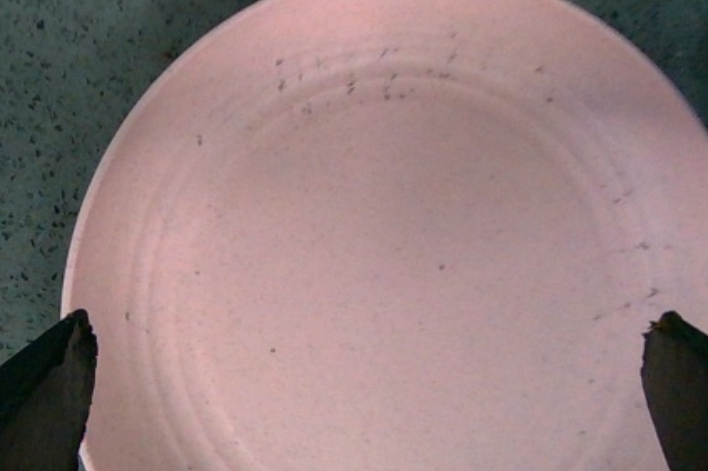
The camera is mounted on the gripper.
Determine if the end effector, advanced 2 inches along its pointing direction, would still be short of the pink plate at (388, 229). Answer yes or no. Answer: Yes
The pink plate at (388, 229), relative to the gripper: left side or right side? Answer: Right
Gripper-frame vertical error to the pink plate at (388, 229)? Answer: Down by 2.2 inches
